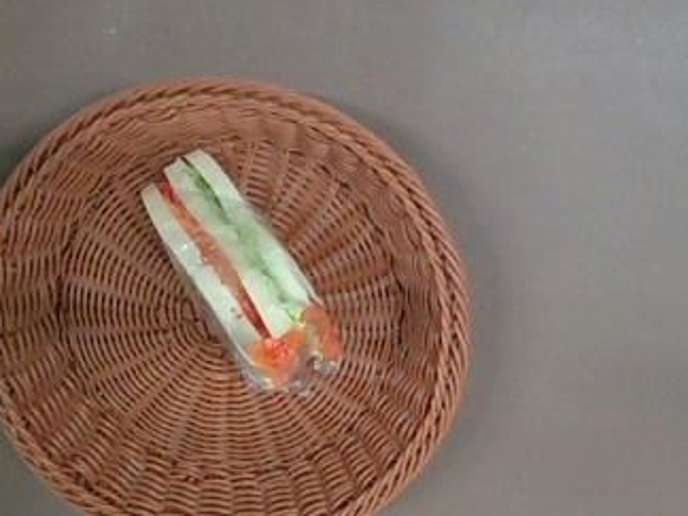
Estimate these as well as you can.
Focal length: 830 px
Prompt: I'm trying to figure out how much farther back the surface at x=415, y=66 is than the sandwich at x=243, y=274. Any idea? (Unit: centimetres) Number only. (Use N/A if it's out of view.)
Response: 7.7

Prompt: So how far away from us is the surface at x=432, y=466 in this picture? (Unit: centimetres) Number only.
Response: 55.2

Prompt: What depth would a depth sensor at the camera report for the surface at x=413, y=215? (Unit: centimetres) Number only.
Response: 46.0

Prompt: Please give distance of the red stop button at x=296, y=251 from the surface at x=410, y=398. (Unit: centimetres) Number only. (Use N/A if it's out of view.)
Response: N/A

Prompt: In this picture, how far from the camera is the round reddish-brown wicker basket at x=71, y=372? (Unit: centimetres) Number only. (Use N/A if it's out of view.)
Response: 52.9

